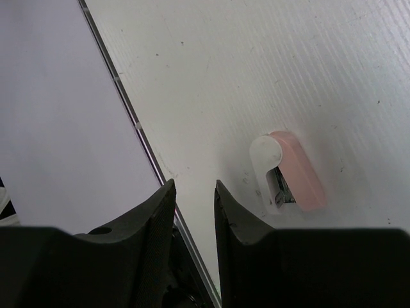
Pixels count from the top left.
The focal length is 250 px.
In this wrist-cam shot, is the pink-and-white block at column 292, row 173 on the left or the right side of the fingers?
right
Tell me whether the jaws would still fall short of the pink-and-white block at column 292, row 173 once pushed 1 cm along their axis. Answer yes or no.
yes
